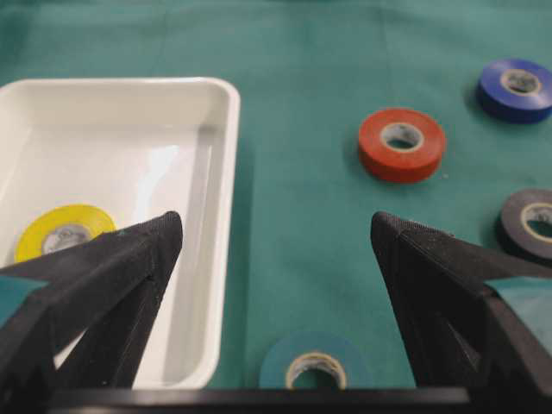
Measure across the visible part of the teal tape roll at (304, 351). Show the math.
True size ≈ 6.3 cm
Opposite edges: (264, 360), (361, 359)
Size in the image = √((361 - 264)² + (360 - 359)²) = 97 px
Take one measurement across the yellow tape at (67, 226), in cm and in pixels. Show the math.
True size ≈ 6.7 cm
Opposite edges: (19, 242), (105, 213)
Size in the image = √((105 - 19)² + (242 - 213)²) = 91 px
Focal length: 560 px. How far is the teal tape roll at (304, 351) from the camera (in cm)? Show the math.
Depth = focal length × true size / size in the image = 560 × 6.3 / 97 = 36.4 cm
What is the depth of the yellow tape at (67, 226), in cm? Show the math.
Depth = focal length × true size / size in the image = 560 × 6.7 / 91 = 41.2 cm
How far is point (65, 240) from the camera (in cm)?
43.4
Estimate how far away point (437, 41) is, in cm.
60.4
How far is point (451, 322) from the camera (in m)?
0.107
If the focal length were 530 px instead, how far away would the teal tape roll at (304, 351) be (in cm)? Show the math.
Depth = focal length × true size / size in the image = 530 × 6.3 / 97 = 34.4 cm
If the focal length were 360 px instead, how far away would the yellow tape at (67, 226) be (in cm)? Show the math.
Depth = focal length × true size / size in the image = 360 × 6.7 / 91 = 26.5 cm
